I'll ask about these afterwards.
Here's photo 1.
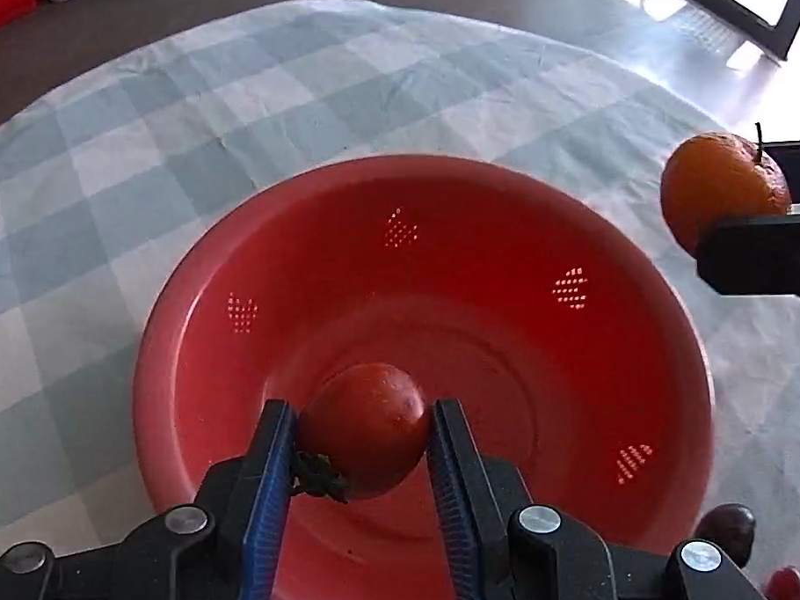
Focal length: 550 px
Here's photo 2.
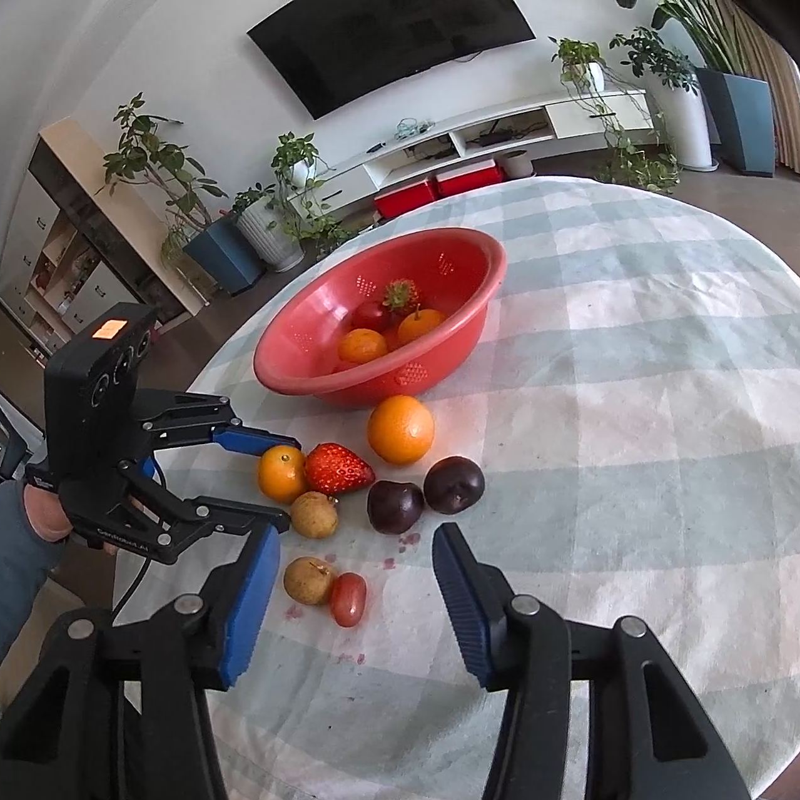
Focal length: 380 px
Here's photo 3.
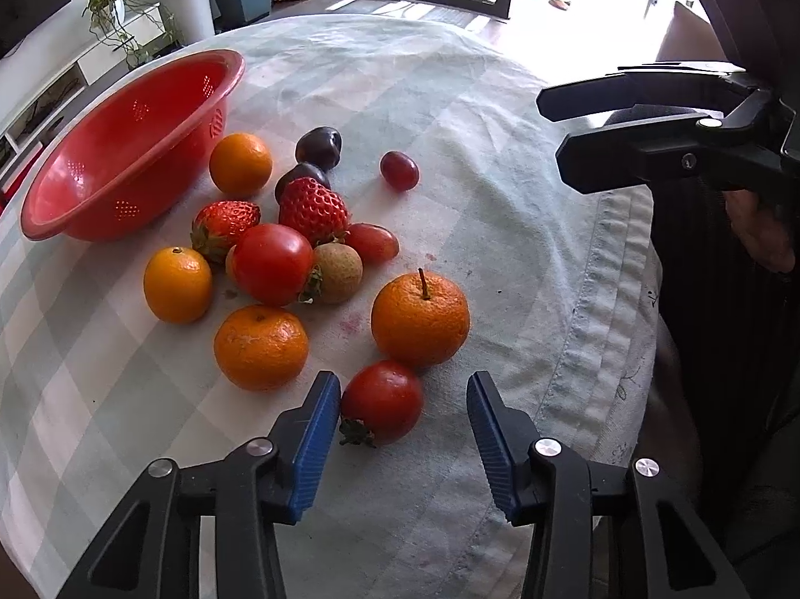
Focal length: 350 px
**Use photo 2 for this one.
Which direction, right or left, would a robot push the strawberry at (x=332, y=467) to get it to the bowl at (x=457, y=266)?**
right

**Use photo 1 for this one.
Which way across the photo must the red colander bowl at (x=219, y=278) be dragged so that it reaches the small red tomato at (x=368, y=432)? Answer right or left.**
right

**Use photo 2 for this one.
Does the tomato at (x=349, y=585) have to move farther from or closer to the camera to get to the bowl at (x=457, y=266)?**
farther

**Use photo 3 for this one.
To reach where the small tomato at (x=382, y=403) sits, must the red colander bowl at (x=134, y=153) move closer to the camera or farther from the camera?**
closer

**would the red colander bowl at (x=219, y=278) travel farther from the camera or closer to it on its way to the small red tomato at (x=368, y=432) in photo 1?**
closer

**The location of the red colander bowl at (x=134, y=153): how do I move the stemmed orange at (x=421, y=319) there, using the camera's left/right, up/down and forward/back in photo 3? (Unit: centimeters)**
left 24.0 cm, up 13.1 cm, forward 9.0 cm

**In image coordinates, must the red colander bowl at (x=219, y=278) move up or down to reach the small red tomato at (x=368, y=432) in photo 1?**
down

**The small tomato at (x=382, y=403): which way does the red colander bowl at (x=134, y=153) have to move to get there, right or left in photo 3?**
right

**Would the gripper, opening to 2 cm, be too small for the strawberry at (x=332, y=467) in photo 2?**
yes

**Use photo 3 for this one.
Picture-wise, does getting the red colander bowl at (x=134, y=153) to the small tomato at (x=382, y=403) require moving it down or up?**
down

